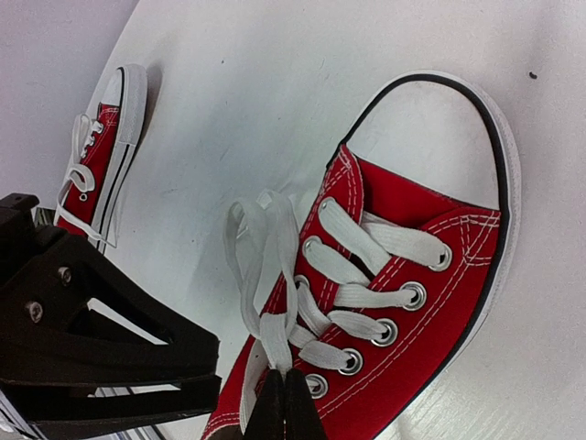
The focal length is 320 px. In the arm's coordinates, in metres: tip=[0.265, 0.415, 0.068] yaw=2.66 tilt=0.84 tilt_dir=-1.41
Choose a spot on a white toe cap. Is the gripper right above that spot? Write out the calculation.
White toe cap: at (424, 133)
Going straight down, the gripper lands at: (316, 367)
Gap right in the picture ~ 0.043 m
Gap up in the picture ~ 0.081 m
Picture right, in the arm's axes = (cos(yaw), sin(yaw)) = (cos(2.66), sin(2.66)) = (-0.886, 0.463)
Picture up, in the arm's axes = (-sin(yaw), cos(yaw)) = (-0.463, -0.886)
Move = gap right * picture right + gap up * picture up = 0.043 * (-0.886, 0.463) + 0.081 * (-0.463, -0.886) = (-0.076, -0.052) m
Goal = tip + move = (0.265, 0.415) + (-0.076, -0.052) = (0.189, 0.363) m
Distance to move = sqrt((-0.076)**2 + (-0.052)**2) = 0.092 m
Lined up (within 0.02 m)? 0.092 >= 0.02, so no
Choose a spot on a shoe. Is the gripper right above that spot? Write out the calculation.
Shoe: at (396, 265)
Going straight down, the gripper lands at: (316, 367)
Gap right in the picture ~ 0.028 m
Gap up in the picture ~ 0.036 m
Picture right, in the arm's axes = (cos(yaw), sin(yaw)) = (cos(2.66), sin(2.66)) = (-0.886, 0.463)
Picture up, in the arm's axes = (-sin(yaw), cos(yaw)) = (-0.463, -0.886)
Move = gap right * picture right + gap up * picture up = 0.028 * (-0.886, 0.463) + 0.036 * (-0.463, -0.886) = (-0.041, -0.019) m
Goal = tip + move = (0.265, 0.415) + (-0.041, -0.019) = (0.224, 0.396) m
Distance to move = sqrt((-0.041)**2 + (-0.019)**2) = 0.045 m
Lined up (within 0.02 m)? 0.045 >= 0.02, so no
